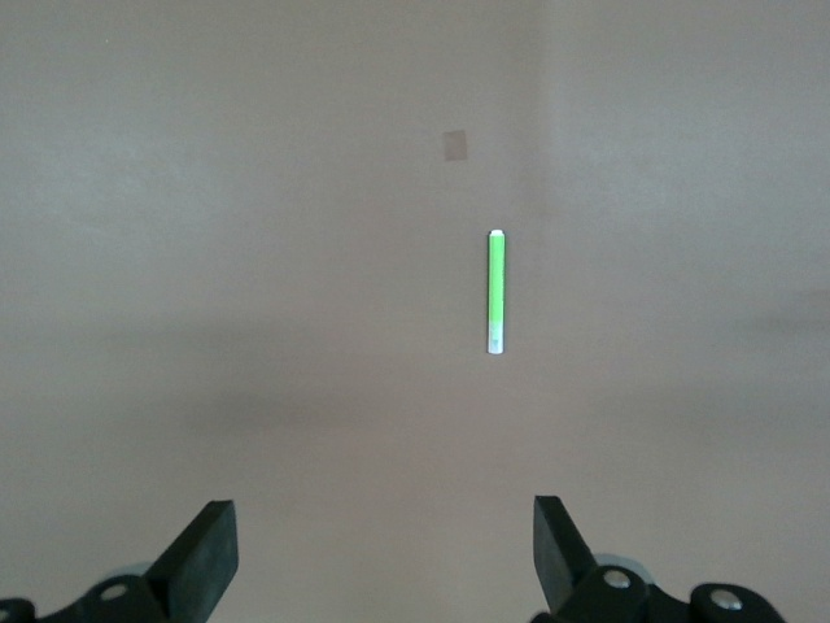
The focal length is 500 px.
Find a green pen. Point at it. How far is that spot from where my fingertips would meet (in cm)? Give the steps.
Where the fingertips would meet: pixel (387, 507), depth ≈ 16.4 cm
Green pen: pixel (497, 236), depth ≈ 53.1 cm
Forward = object depth - fingertip depth = 53.1 - 16.4 = 36.7 cm
Right of the fingertips ≈ 9.3 cm
Down from the fingertips ≈ -14.7 cm
Distance = √(forward² + right² + down²) = √(36.7² + 9.3² + (-14.7)²) = 40.6 cm
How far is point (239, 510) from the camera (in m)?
0.587
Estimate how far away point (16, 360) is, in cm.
56.3
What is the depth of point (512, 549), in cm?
59.1
